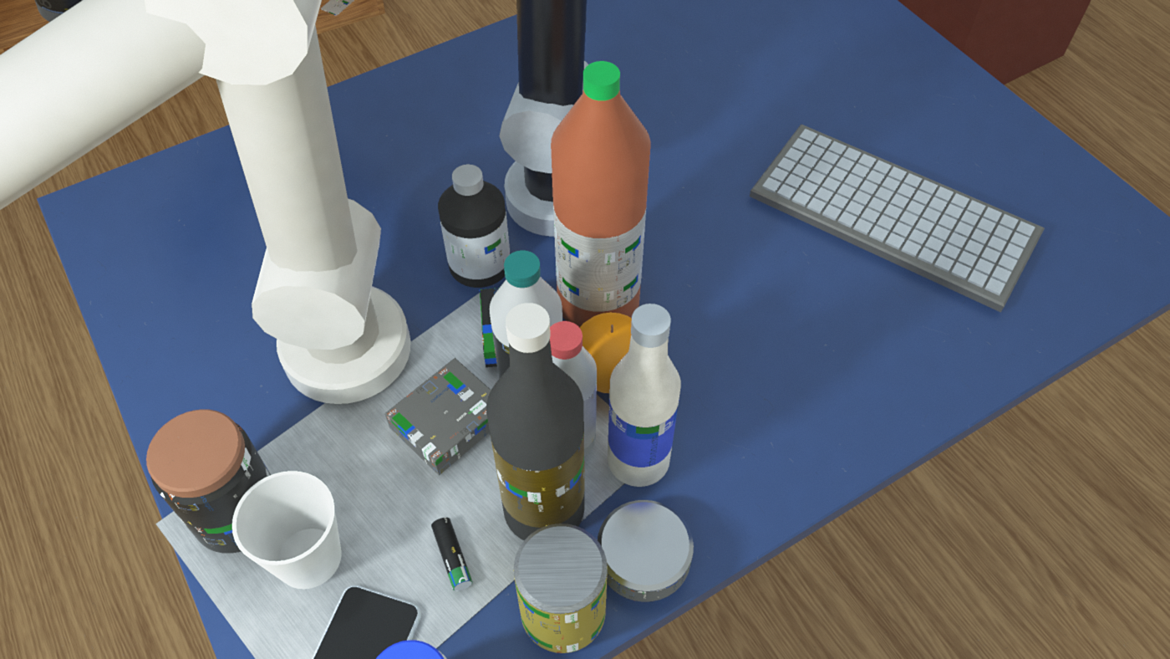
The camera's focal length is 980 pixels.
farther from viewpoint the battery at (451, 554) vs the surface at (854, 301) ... The surface at (854, 301)
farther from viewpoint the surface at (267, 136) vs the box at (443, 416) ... The box at (443, 416)
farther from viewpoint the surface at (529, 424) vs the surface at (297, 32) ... The surface at (529, 424)
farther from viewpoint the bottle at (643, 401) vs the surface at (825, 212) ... The surface at (825, 212)
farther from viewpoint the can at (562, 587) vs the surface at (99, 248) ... The surface at (99, 248)
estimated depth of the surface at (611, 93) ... 80 cm
